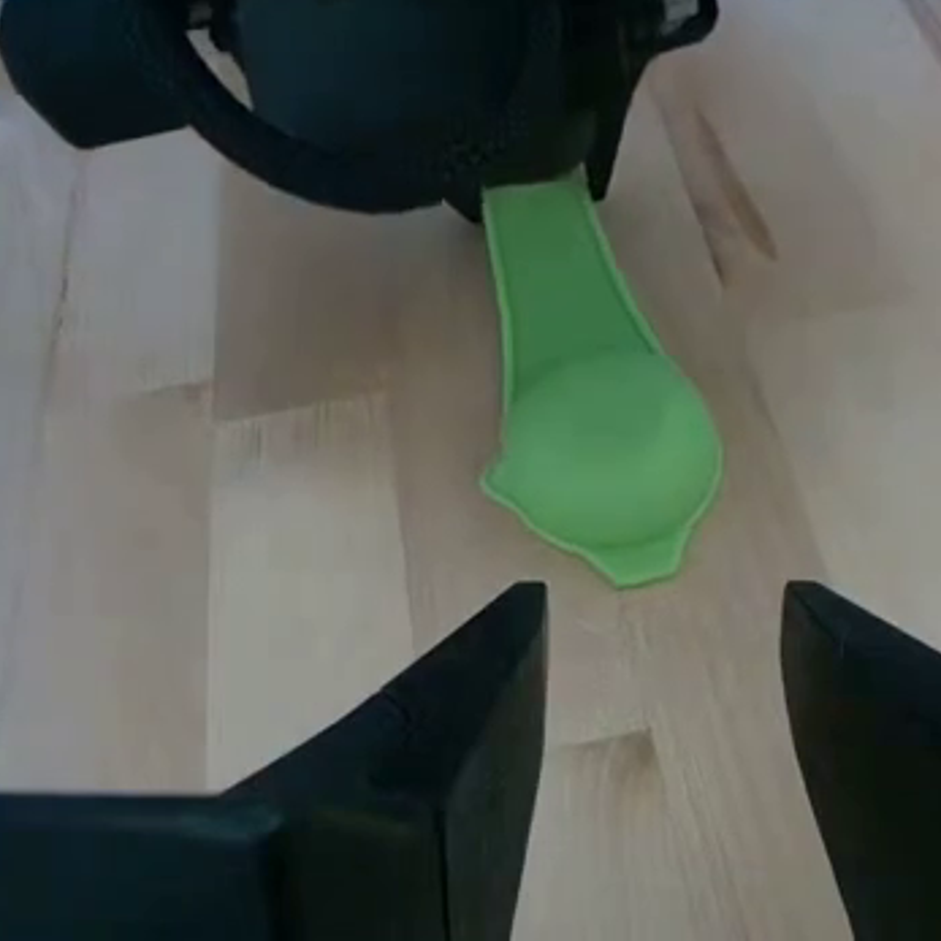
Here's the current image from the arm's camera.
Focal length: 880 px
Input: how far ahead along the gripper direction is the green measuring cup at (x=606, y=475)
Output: 3.3in.
